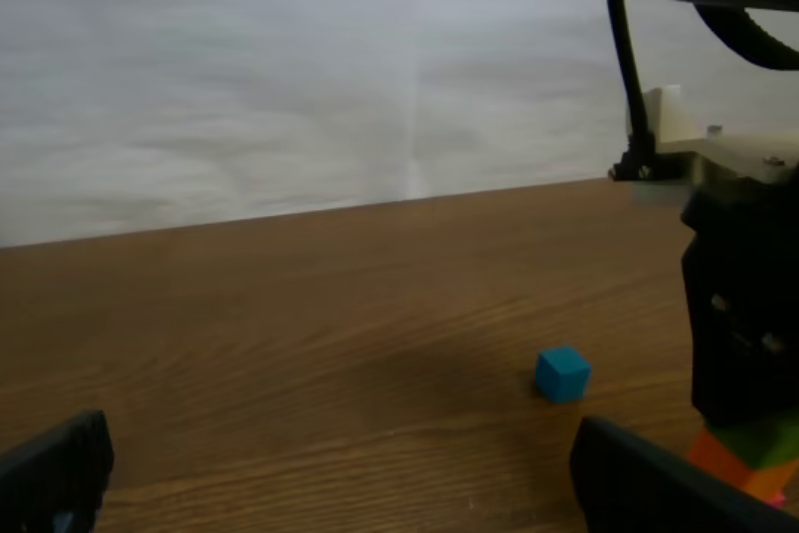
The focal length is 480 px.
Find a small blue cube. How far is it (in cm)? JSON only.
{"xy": [564, 369], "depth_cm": 33.3}
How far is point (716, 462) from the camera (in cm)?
22.8
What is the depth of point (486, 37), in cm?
59.2
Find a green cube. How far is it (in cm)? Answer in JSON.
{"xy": [768, 441], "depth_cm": 20.3}
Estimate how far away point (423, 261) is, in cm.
52.3
